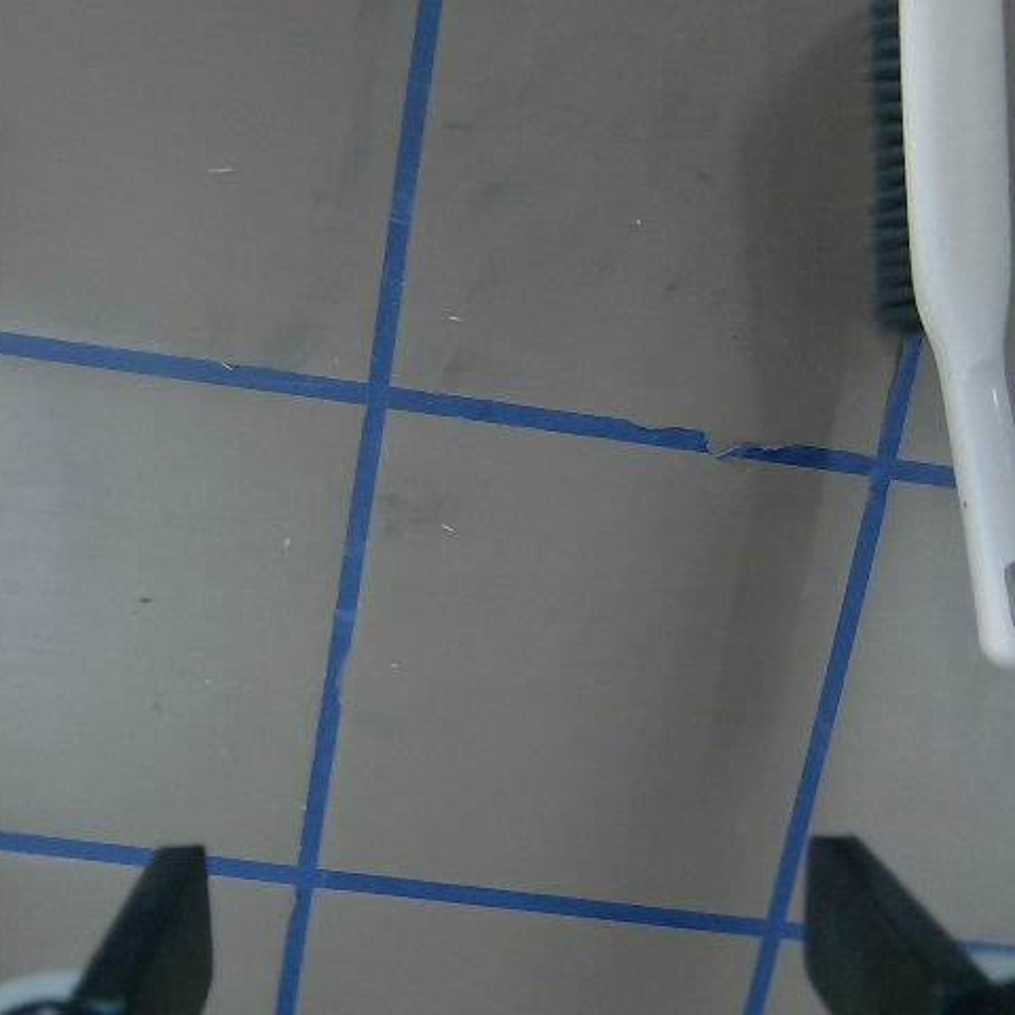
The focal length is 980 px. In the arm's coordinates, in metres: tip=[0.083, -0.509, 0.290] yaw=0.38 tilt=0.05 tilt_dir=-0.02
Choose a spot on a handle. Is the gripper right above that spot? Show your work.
Handle: pixel (990, 485)
Spot straight below the gripper: (432, 557)
Gap right in the picture ≈ 0.219 m
Gap up in the picture ≈ 0.035 m
Picture right, in the arm's axes = (cos(yaw), sin(yaw)) = (cos(0.38), sin(0.38)) = (0.929, 0.371)
Picture up, in the arm's axes = (-sin(yaw), cos(yaw)) = (-0.371, 0.929)
Move = gap right × picture right + gap up × picture up = 0.219 × (0.929, 0.371) + 0.035 × (-0.371, 0.929) = (0.190, 0.114) m
New position = tip + move = (0.083, -0.509) + (0.190, 0.114) = (0.273, -0.395) m
Length of the move = √(0.190² + 0.114²) = 0.222 m
Lined up (within 0.02 m)? 0.222 ≥ 0.02, so no
